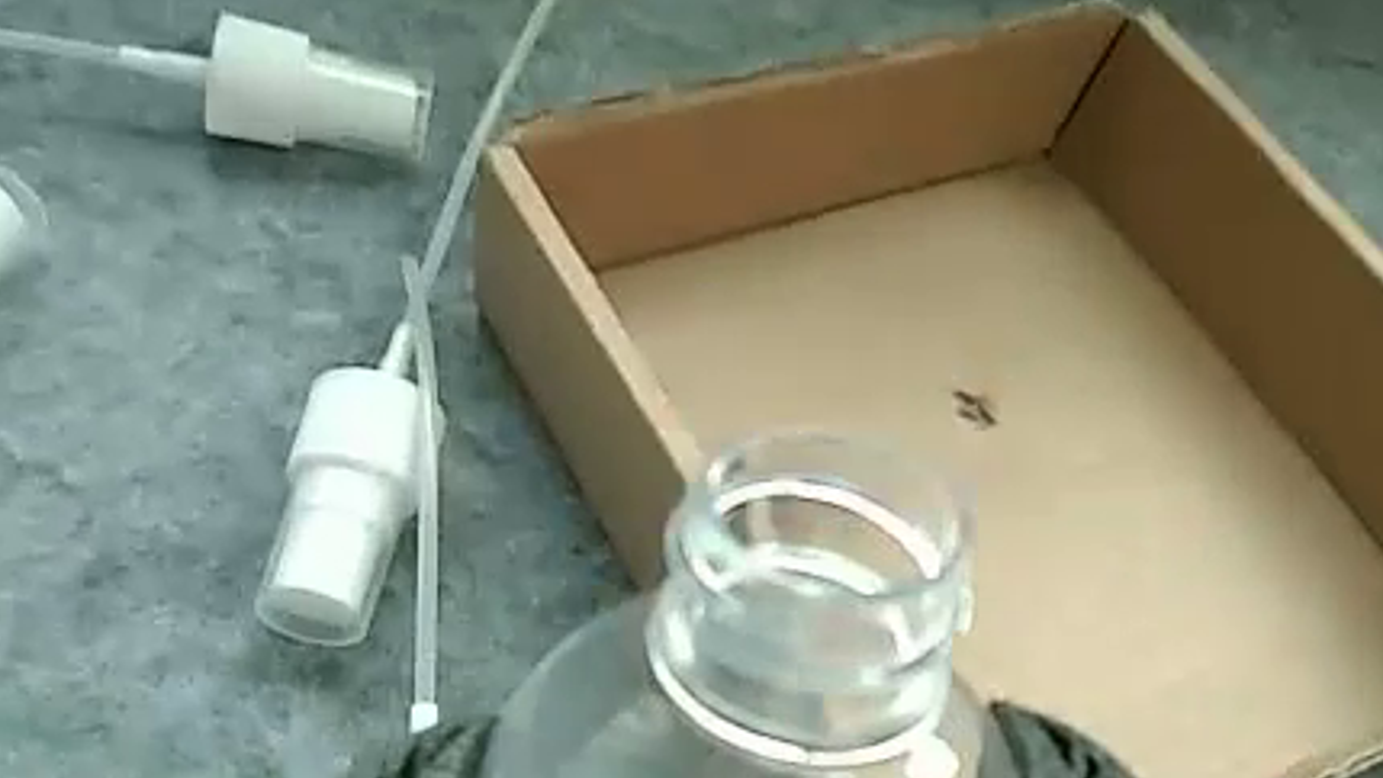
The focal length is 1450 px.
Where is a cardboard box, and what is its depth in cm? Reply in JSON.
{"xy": [1021, 249], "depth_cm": 32.5}
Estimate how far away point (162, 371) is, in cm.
25.8
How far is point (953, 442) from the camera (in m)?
0.288
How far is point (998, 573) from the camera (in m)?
0.272
